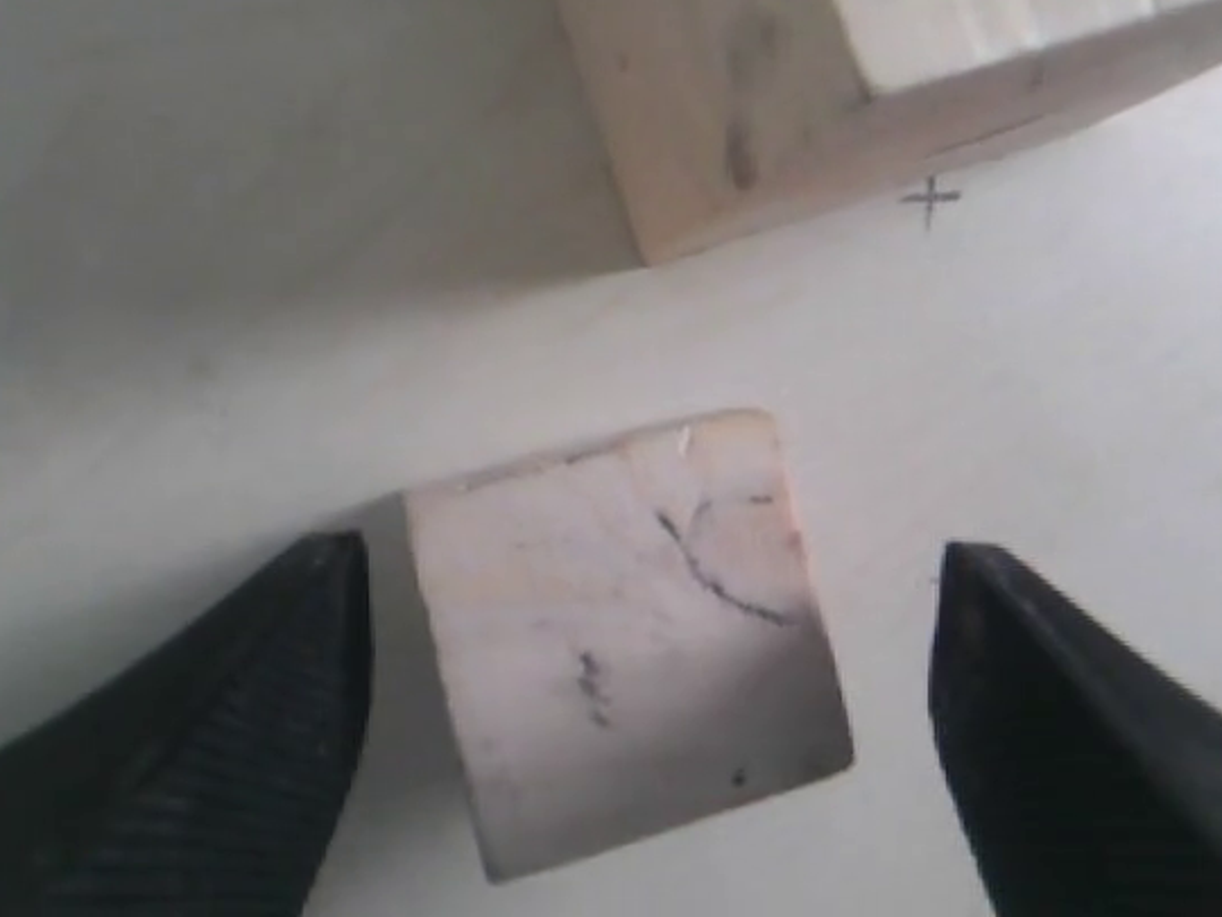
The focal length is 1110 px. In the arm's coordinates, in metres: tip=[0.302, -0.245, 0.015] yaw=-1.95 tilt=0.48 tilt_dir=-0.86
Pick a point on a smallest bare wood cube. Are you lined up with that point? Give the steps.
Smallest bare wood cube: at (612, 632)
Going straight down, the gripper lands at: (669, 619)
Error right in the picture ≈ -0.008 m
Error up in the picture ≈ 0.000 m
Picture right, in the arm's axes = (cos(yaw), sin(yaw)) = (cos(-1.95), sin(-1.95)) = (-0.370, -0.929)
Picture up, in the arm's axes = (-sin(yaw), cos(yaw)) = (0.929, -0.370)
Move = error right · picture right + error up · picture up = -0.008 · (-0.370, -0.929) + 0.000 · (0.929, -0.370) = (0.003, 0.007) m
Target = tip + move = (0.302, -0.245) + (0.003, 0.007) = (0.305, -0.238) m
Length of the move = √(0.003² + 0.007²) = 0.008 m
Lined up (within 0.02 m)? 0.008 < 0.02, so yes
